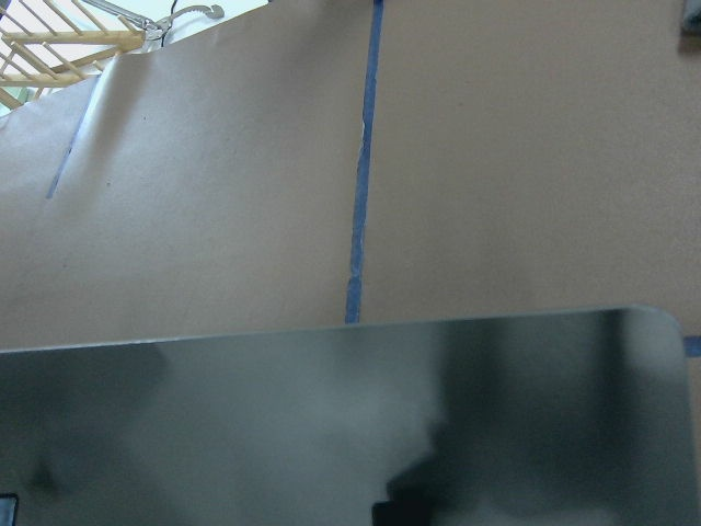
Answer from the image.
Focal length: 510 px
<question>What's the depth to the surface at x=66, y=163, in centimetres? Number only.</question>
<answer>59.9</answer>
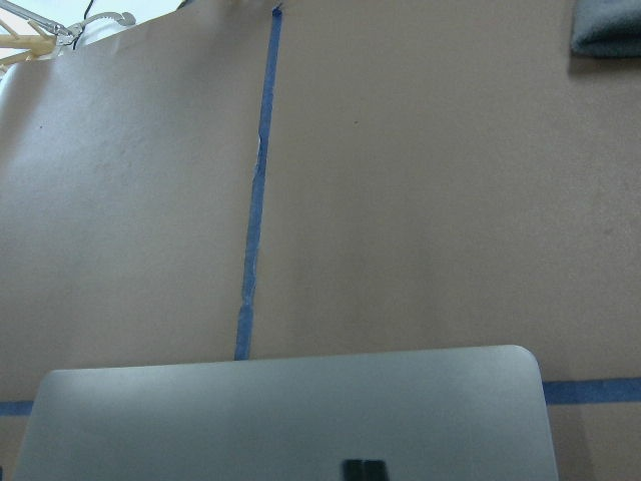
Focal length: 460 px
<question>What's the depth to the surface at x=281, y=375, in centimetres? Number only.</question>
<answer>25.4</answer>
